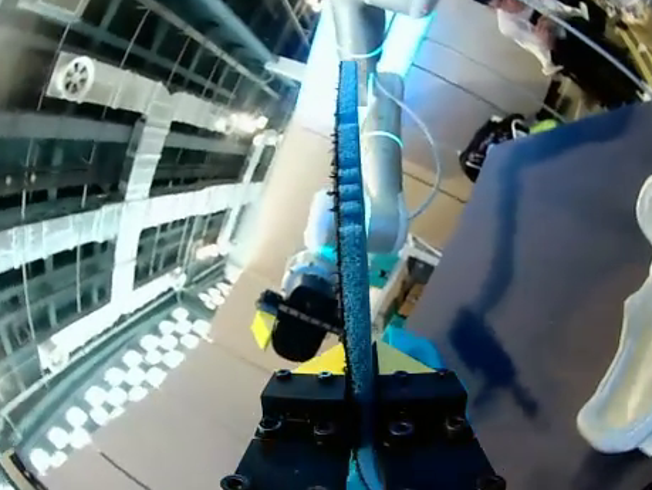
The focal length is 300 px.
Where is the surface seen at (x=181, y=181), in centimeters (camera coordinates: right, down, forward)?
(-298.9, -124.2, 553.9)

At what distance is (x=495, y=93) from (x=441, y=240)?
1.293 meters

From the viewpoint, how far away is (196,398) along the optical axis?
182.2 cm

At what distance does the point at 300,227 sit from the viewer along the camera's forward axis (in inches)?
105.38

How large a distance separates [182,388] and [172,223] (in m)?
4.731

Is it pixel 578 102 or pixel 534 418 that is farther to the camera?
pixel 578 102

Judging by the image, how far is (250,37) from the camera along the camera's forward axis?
4.552 meters

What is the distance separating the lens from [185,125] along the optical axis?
487.6 centimetres

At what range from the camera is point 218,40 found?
4.469 metres

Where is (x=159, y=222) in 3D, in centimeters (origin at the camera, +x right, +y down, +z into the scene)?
(-318.5, -38.1, 509.7)

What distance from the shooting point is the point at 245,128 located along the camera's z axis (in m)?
6.415

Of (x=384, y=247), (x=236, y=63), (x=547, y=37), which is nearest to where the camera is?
(x=384, y=247)

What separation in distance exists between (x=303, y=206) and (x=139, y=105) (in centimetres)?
328.4

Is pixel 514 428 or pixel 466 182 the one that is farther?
pixel 466 182

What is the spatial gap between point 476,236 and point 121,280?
5.789m

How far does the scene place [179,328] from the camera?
5731mm

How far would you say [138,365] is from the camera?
443.3cm

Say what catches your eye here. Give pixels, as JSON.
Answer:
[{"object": "insole", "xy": [639, 365]}]
